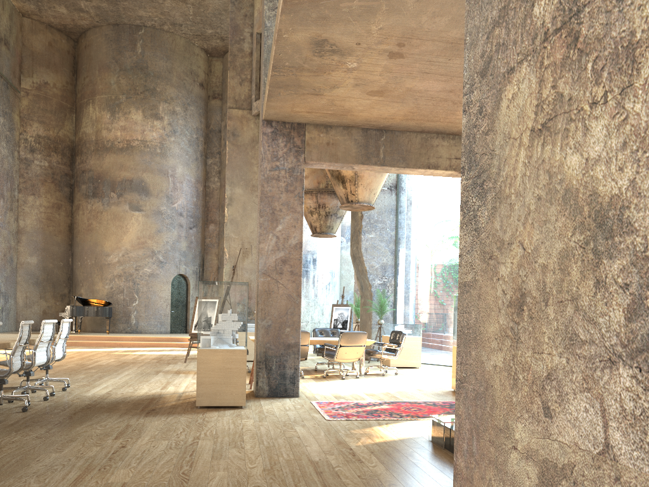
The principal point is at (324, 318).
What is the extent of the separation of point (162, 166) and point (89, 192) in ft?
9.32

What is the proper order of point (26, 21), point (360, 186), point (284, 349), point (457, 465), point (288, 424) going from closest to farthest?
point (457, 465), point (288, 424), point (284, 349), point (360, 186), point (26, 21)

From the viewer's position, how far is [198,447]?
4798 mm

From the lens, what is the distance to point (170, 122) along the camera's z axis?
2080 cm

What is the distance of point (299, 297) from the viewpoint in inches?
308

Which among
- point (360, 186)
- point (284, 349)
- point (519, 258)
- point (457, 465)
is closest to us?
point (519, 258)

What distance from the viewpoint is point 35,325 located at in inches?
801

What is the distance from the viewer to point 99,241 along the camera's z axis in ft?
66.9

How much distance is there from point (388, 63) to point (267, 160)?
7.92 ft

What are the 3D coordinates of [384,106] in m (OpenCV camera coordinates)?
(0.77, -2.71, 7.13)

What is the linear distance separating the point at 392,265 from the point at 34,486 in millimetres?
11947

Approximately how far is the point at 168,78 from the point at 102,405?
17416mm

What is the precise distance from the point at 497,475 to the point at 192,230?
21.7 meters

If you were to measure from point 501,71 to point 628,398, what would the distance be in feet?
2.28

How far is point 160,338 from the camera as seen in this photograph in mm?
18406

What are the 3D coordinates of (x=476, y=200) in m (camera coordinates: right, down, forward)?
(0.32, -0.25, 1.19)

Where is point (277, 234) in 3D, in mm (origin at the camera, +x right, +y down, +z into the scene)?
(-659, -1180, 7774)

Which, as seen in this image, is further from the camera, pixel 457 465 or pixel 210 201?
pixel 210 201

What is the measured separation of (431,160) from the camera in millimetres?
8123

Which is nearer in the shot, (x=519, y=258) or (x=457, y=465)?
(x=519, y=258)

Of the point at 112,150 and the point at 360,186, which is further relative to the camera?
the point at 112,150

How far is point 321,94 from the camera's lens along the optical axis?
22.2 feet

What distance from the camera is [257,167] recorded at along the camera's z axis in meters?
14.6
